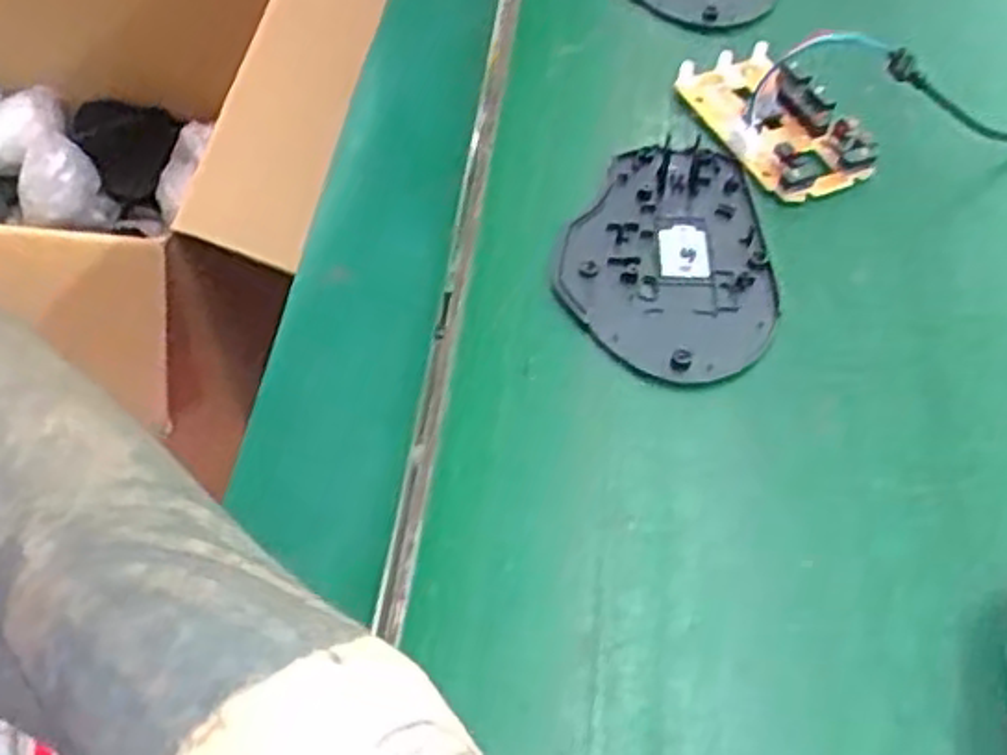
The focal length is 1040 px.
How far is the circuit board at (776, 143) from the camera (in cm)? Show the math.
Endpoints: (722, 50), (849, 187)
Actual size ≈ 7.3 cm
Size in the image = sqrt((849 - 722)^2 + (187 - 50)^2) = 187 px
Depth = focal length * actual size / size in the image = 1040 * 7.3 / 187 = 40.6 cm
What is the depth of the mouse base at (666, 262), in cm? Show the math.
Endpoints: (666, 140), (666, 383)
Actual size ≈ 8.6 cm
Size in the image = 383 - 140 = 243 px
Depth = focal length * actual size / size in the image = 1040 * 8.6 / 243 = 36.8 cm
